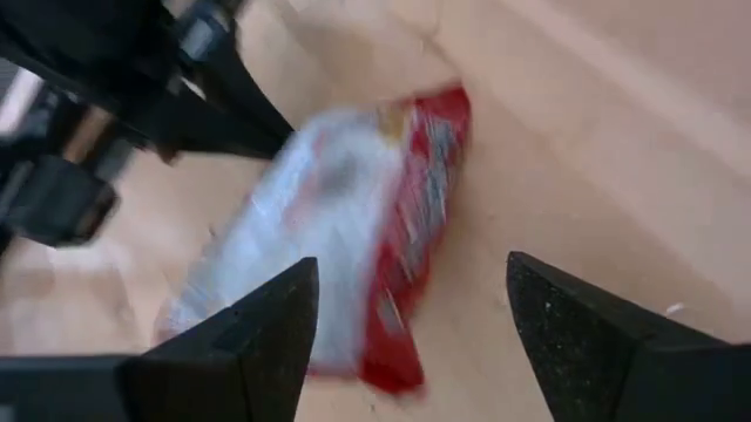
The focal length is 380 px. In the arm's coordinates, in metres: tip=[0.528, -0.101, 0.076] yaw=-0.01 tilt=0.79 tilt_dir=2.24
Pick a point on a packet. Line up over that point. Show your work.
Packet: pixel (342, 236)
Where the gripper would land: (488, 285)
Gap right in the picture ≈ -0.041 m
Gap up in the picture ≈ 0.019 m
Picture right, in the arm's axes = (cos(yaw), sin(yaw)) = (cos(-0.01), sin(-0.01)) = (1.000, -0.010)
Picture up, in the arm's axes = (-sin(yaw), cos(yaw)) = (0.010, 1.000)
Move = gap right × picture right + gap up × picture up = -0.041 × (1.000, -0.010) + 0.019 × (0.010, 1.000) = (-0.041, 0.019) m
New position = tip + move = (0.528, -0.101) + (-0.041, 0.019) = (0.487, -0.082) m
Length of the move = √((-0.041)² + 0.019²) = 0.045 m
Lined up already (within 0.02 m)? 0.045 ≥ 0.02, so no
